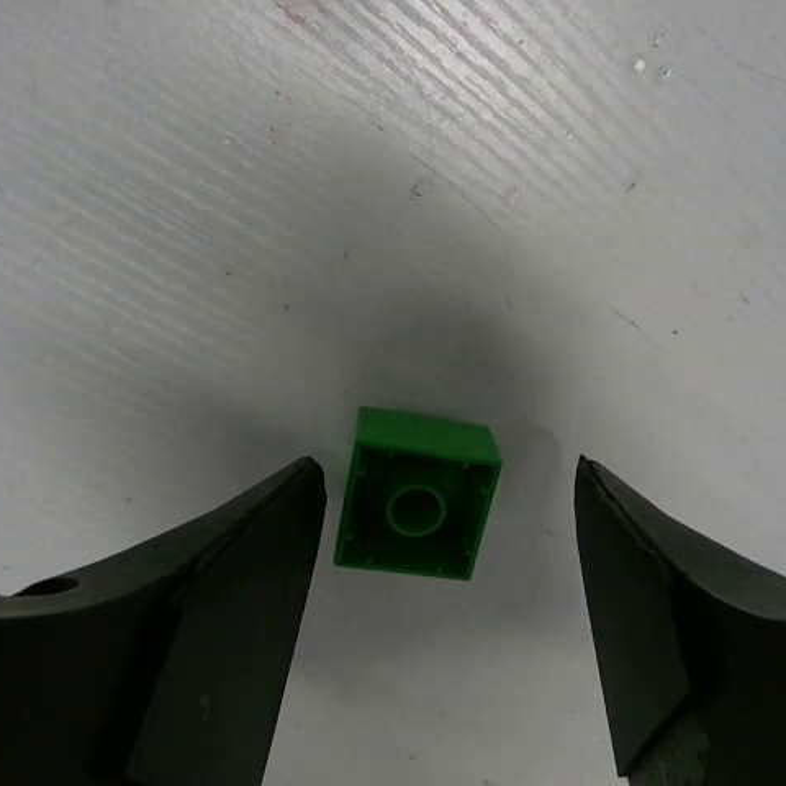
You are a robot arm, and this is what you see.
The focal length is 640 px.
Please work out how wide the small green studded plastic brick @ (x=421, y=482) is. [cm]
3.1 centimeters

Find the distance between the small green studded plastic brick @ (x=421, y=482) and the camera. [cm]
13.9 centimeters

